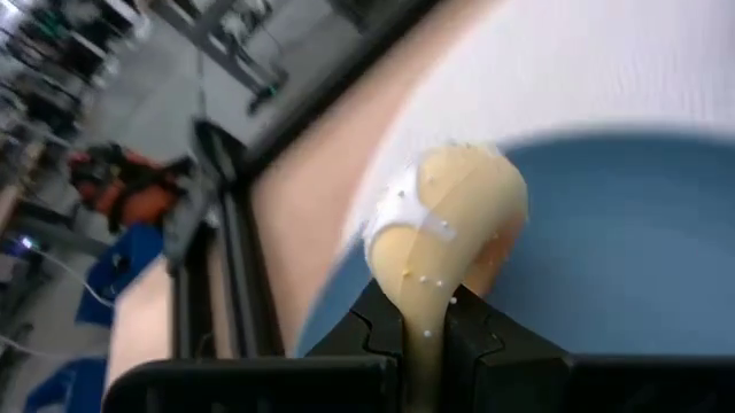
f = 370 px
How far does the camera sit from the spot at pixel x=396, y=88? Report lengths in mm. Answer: 262 mm
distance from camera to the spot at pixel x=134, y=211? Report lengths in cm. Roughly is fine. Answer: 215 cm
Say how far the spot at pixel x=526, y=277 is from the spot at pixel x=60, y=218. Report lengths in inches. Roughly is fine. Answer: 146 in
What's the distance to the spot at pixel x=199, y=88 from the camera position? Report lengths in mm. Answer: 3202 mm
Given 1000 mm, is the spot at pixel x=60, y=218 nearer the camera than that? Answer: no
